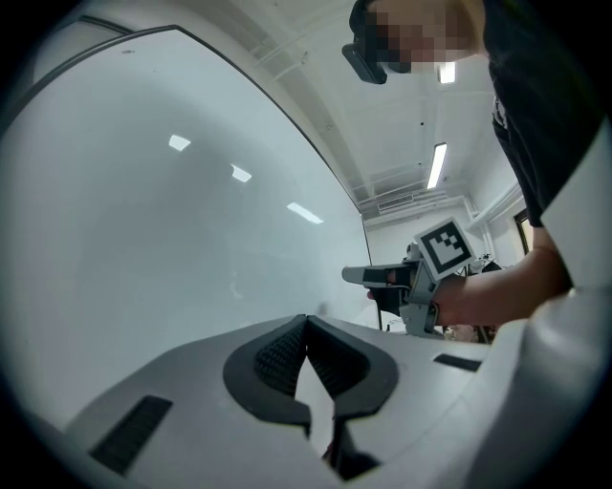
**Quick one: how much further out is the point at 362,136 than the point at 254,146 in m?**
Roughly 1.797 meters farther from the camera.

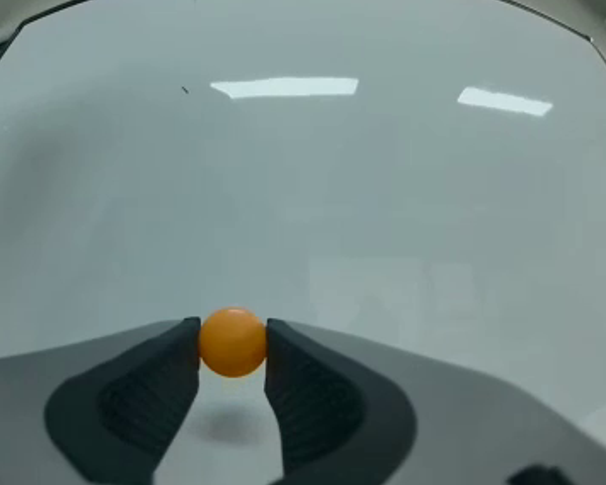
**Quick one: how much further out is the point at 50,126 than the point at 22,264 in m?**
Roughly 0.022 meters farther from the camera.

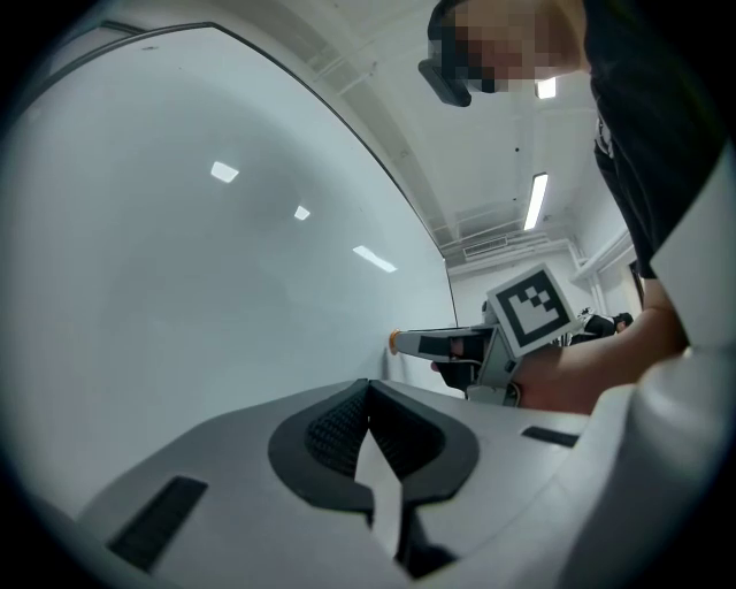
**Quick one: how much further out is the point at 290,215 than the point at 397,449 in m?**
Roughly 0.075 meters farther from the camera.

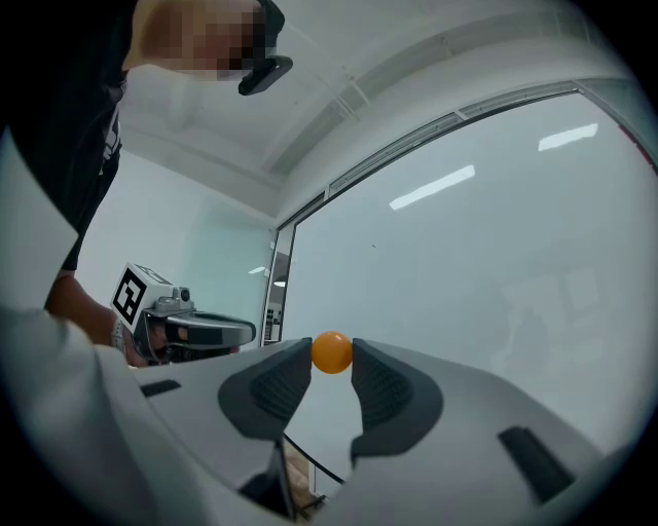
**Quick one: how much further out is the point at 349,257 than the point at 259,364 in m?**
Roughly 0.355 meters farther from the camera.

